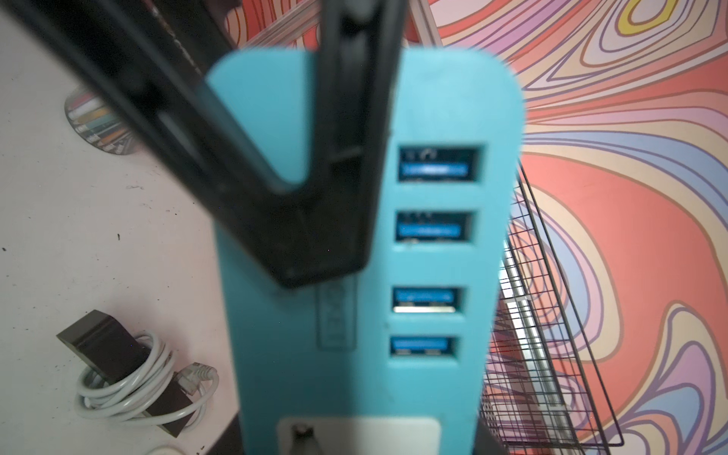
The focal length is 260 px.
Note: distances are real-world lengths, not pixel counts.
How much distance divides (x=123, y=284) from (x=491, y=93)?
42.3cm

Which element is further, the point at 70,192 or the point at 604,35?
the point at 604,35

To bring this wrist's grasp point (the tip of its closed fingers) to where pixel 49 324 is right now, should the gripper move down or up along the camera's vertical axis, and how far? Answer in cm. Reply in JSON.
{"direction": "down", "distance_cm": 4.1}

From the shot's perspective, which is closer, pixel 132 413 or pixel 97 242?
pixel 132 413

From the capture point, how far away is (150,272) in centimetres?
34.9

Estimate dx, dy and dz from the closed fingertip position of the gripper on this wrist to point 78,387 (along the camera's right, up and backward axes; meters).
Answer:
(-0.268, -0.096, -0.153)

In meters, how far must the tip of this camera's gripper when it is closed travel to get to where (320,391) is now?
0.050

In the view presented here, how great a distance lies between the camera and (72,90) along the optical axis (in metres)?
0.312

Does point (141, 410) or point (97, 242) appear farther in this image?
point (97, 242)

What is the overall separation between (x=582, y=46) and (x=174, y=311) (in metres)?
0.718

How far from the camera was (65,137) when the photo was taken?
30.5 centimetres

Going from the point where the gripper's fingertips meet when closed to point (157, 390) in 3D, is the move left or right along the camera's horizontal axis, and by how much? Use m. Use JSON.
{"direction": "left", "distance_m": 0.206}

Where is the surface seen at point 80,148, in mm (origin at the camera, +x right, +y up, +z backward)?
(-336, 92, -316)

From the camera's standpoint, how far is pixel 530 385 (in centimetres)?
34.7

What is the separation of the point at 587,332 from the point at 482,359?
18.38 inches

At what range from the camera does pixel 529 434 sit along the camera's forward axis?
0.360 meters

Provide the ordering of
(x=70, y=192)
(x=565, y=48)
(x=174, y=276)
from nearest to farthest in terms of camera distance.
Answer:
(x=70, y=192)
(x=174, y=276)
(x=565, y=48)

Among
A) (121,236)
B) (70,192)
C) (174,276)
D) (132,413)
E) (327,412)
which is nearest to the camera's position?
(327,412)

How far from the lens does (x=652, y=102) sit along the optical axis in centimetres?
36.2

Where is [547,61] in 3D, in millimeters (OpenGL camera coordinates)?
(316, 250, -410)

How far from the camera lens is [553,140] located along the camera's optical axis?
40.2 cm

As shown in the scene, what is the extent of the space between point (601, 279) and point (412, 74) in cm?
49.0

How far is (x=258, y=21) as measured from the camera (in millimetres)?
563

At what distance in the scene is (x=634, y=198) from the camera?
1.187 ft

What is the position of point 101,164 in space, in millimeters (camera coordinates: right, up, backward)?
(-325, 76, -331)

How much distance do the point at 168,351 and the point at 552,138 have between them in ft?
1.957

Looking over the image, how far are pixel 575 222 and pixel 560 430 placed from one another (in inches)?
10.49
